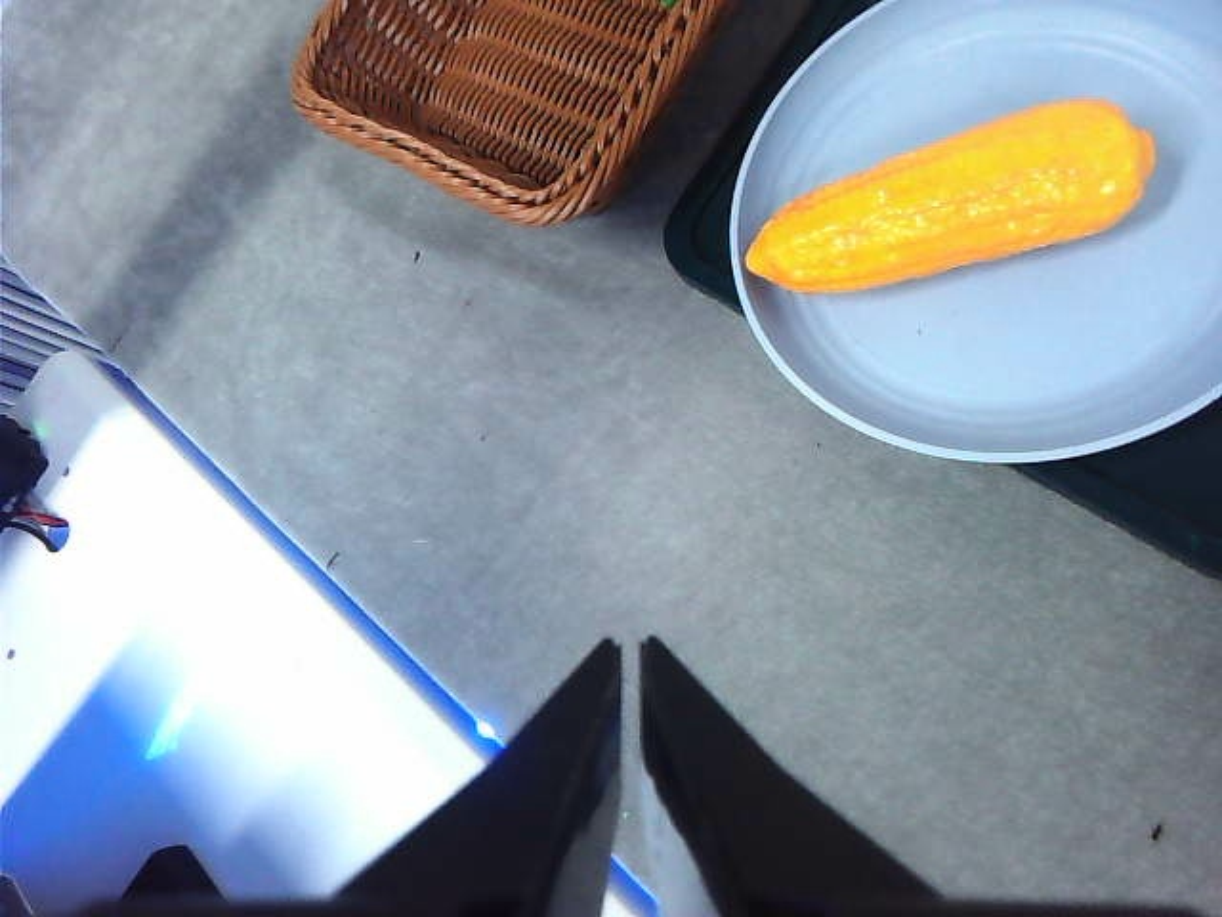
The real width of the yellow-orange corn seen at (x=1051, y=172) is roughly 4.3cm.
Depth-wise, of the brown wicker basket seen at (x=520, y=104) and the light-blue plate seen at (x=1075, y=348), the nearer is the light-blue plate.
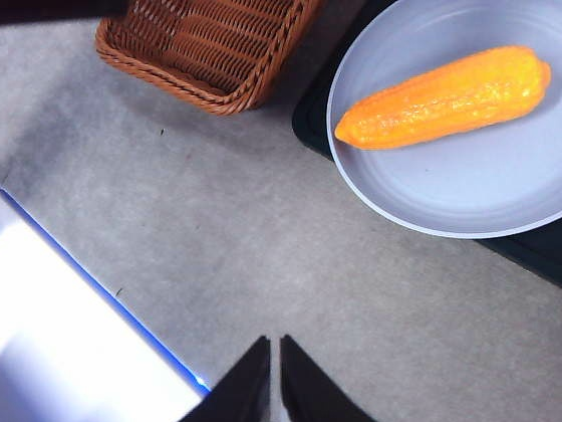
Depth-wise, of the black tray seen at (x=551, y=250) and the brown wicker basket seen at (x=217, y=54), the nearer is the black tray.
